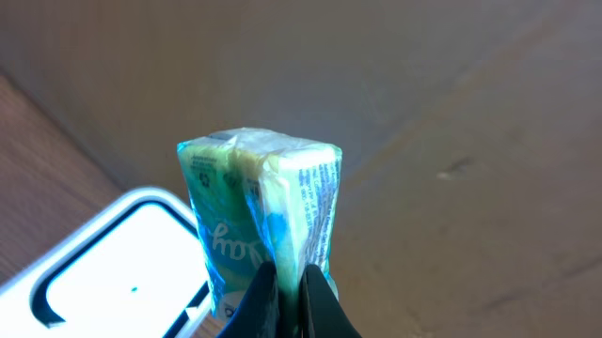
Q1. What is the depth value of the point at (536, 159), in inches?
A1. 6.8 inches

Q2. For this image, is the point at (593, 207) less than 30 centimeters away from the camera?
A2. Yes

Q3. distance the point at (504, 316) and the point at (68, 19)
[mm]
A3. 408 millimeters

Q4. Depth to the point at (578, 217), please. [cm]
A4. 17.7 centimeters

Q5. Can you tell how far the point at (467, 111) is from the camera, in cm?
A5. 17.5 centimeters

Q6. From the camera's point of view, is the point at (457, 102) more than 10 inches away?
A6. No

